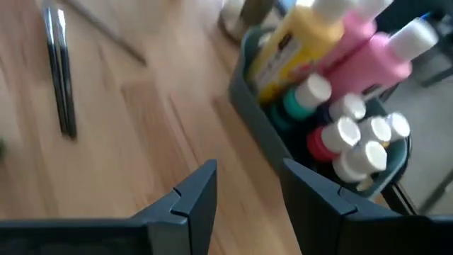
If the gripper moves 50 millimeters in the direction it points, is it still short of the white cap at x=415, y=38, or not?
Answer: Yes
Whether the white cap at x=415, y=38 is to the gripper's right.
Answer: Yes
by how far is the white cap at x=415, y=38 above or below the gripper axis in the wrist cam image
Answer: Up by 58 millimeters
